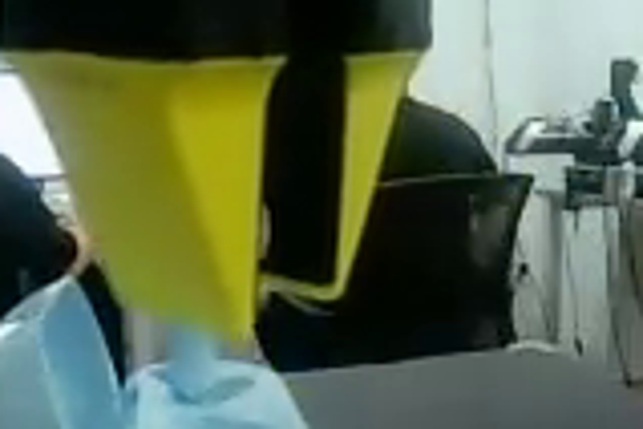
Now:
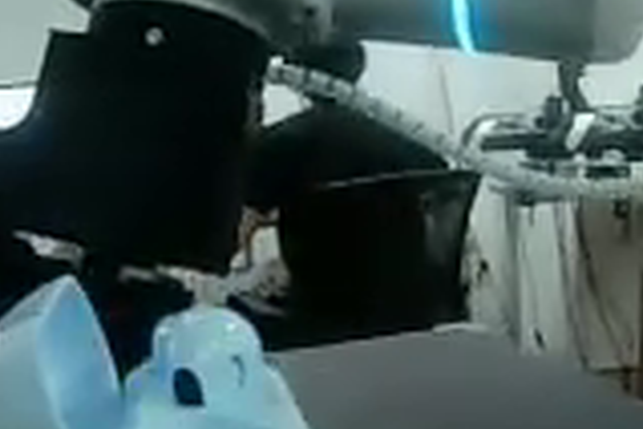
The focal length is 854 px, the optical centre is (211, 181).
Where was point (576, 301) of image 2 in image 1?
[619, 309]
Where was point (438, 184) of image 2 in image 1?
[486, 187]
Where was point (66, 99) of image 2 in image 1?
moved
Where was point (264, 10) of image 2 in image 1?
moved
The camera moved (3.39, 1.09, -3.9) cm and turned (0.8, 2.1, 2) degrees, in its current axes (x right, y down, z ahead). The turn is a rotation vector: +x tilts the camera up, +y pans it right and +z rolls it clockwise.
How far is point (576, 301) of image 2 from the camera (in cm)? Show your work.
Match in image 1: (619, 309)
Lens distortion: too large to triangulate
Depth by eye ≈ 221.0 cm
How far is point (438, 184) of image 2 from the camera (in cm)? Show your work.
Match in image 1: (486, 187)
Lens distortion: too large to triangulate
Depth by eye ≈ 180.5 cm
